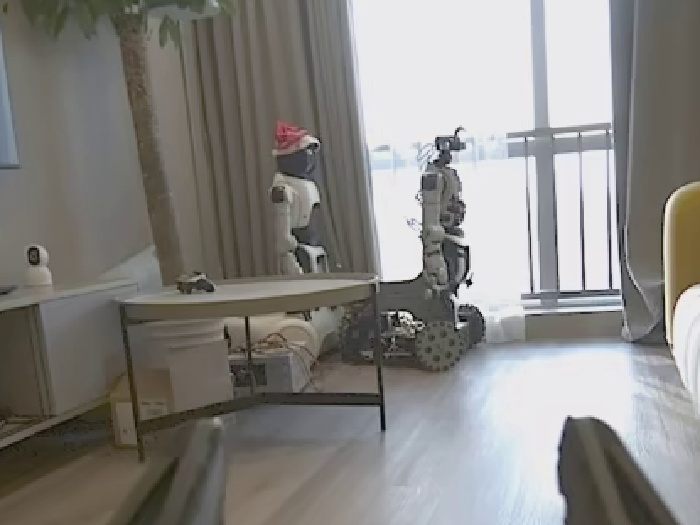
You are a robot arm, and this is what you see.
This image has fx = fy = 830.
the surface at (x=284, y=481) vs the surface at (x=147, y=110), which is further away Answer: surface at (x=147, y=110)
the surface at (x=651, y=124) vs the surface at (x=213, y=306), which is further away Answer: surface at (x=651, y=124)
the surface at (x=16, y=331) vs the surface at (x=257, y=380), which is further away Answer: surface at (x=257, y=380)
Estimate the camera's range to the surface at (x=483, y=485). Use metres. Leave out the unit. Answer: 1.94
